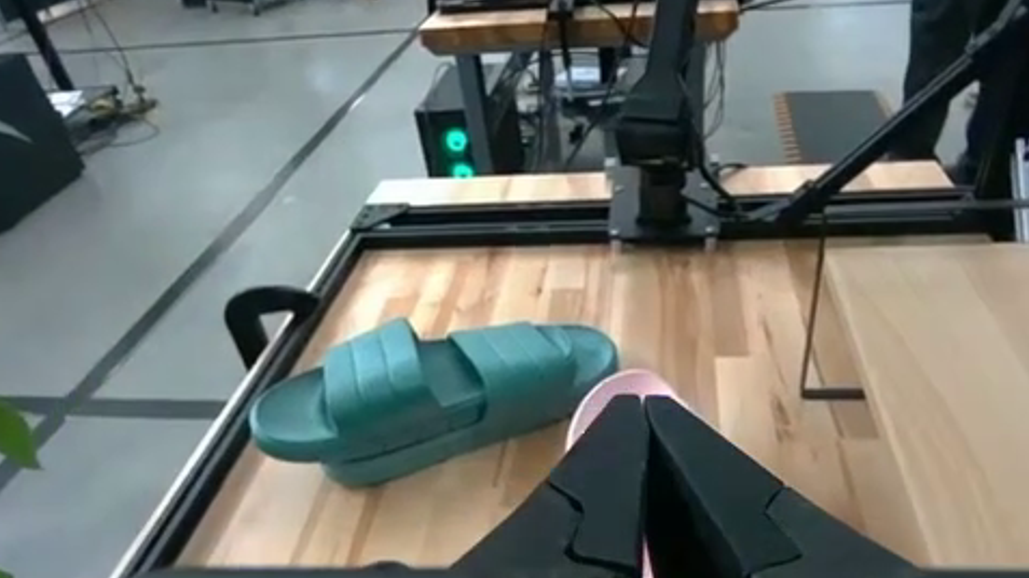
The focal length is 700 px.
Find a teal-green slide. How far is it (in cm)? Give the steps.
Pixel: (408, 400)
Edge pixels: (258, 446), (594, 330)
Apparent size = sqrt((594 - 258)**2 + (446 - 330)**2) = 355 px
Real size ~ 28.7 cm
Distance from the camera = focal length * real size / apparent size = 700 * 28.7 / 355 = 56.6 cm
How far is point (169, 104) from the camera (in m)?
4.25
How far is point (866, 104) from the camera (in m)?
3.08
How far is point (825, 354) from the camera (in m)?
0.65
